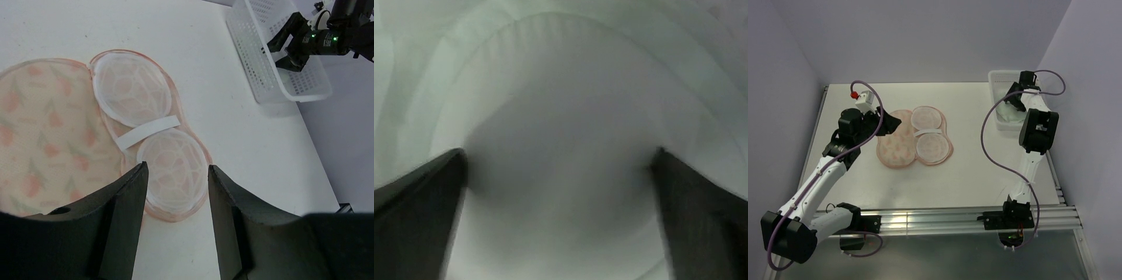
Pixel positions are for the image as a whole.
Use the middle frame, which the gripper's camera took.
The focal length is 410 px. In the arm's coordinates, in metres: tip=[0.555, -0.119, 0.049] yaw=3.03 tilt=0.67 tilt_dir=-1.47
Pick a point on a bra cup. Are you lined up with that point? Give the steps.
Bra cup: at (543, 101)
Spot straight below the gripper: (557, 160)
Gap right in the image ≈ -0.003 m
Gap up in the image ≈ 0.024 m
Image right, in the arm's axes = (cos(yaw), sin(yaw)) = (cos(3.03), sin(3.03)) = (-0.994, 0.111)
Image up, in the arm's axes = (-sin(yaw), cos(yaw)) = (-0.111, -0.994)
Move = gap right × image right + gap up × image up = -0.003 × (-0.994, 0.111) + 0.024 × (-0.111, -0.994) = (0.000, -0.024) m
New position = tip + move = (0.555, -0.119) + (0.000, -0.024) = (0.555, -0.143) m
Distance to move = √(0.000² + (-0.024)²) = 0.024 m
Lined up (within 0.02 m)? 0.024 ≥ 0.02, so no
